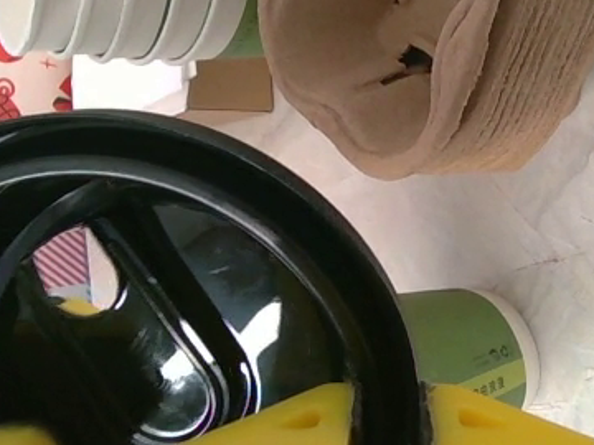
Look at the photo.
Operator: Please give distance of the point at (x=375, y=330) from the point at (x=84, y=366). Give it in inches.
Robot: 2.5 in
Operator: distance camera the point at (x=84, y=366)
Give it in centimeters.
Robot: 12.7 cm
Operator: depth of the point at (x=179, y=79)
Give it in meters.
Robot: 0.389 m
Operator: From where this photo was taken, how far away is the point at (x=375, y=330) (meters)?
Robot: 0.089 m
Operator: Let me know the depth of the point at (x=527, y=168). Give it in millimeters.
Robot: 266 mm
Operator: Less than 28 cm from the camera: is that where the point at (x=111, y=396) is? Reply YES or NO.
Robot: YES
